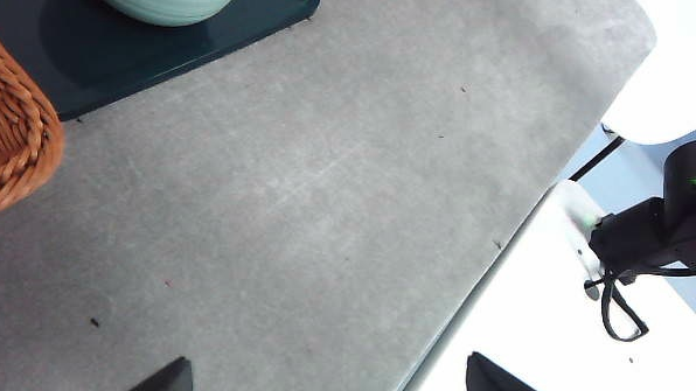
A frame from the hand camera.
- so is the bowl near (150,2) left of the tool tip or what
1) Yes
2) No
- 1)
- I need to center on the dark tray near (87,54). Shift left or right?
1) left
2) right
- 1)
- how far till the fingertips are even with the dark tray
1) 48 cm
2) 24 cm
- 2)
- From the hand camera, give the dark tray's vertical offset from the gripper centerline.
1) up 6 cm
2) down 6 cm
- 1)
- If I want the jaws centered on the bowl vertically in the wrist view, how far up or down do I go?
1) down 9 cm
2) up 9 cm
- 2)
